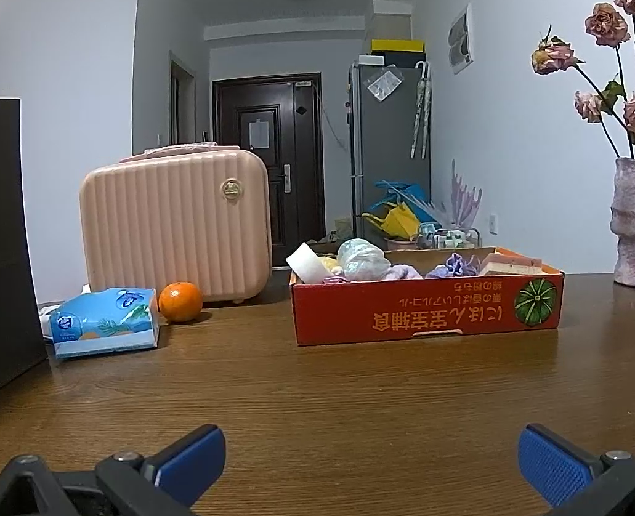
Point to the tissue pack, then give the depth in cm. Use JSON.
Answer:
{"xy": [103, 322], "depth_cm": 49.5}

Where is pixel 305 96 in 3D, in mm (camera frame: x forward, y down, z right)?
(4790, -1754, -157)

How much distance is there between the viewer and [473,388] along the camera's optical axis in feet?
1.22

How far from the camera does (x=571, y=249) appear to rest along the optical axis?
4.406ft

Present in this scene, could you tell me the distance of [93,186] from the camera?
2.143 feet

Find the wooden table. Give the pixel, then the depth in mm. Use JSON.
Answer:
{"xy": [376, 396], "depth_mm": 374}

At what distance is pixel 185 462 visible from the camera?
0.11 m

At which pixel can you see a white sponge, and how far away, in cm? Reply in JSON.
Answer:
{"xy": [310, 262], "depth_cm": 53.6}

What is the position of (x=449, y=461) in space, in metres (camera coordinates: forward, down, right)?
(0.270, 0.132, 0.084)

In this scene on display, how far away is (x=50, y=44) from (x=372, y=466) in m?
3.40

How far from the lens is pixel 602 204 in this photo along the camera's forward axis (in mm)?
1146

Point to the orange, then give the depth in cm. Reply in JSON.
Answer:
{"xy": [180, 302], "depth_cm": 61.3}

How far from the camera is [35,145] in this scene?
8.725ft

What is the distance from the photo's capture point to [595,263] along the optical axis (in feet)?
3.93

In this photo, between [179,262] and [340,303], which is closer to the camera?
[340,303]

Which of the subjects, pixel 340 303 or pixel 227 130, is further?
pixel 227 130

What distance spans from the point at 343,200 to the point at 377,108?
191.6 centimetres

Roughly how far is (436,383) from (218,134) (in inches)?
190.24

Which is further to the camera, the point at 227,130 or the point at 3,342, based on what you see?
the point at 227,130

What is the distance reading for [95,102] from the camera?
8.655 ft

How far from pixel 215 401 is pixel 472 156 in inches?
87.37
